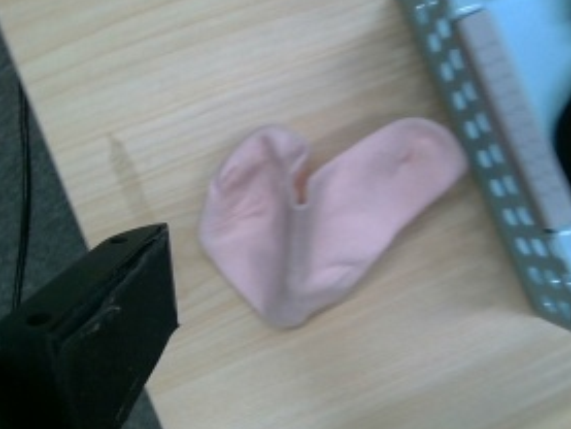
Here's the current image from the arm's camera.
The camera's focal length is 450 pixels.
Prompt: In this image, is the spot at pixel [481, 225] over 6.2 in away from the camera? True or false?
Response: True

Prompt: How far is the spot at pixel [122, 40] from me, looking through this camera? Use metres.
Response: 0.237 m

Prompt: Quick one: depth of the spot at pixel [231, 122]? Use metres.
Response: 0.232 m

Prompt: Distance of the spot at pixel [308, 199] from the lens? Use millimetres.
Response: 229 mm

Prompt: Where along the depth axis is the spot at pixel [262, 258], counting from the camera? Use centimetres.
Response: 22.8 cm

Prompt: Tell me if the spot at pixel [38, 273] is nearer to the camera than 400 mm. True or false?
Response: False

